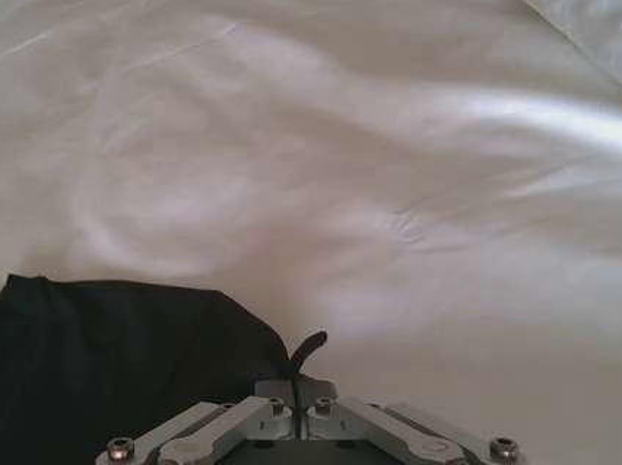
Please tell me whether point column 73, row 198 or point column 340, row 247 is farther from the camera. It's point column 73, row 198.
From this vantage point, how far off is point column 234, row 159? Roughly 437 millimetres.
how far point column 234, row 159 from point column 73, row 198 Somewhere around 148 millimetres.
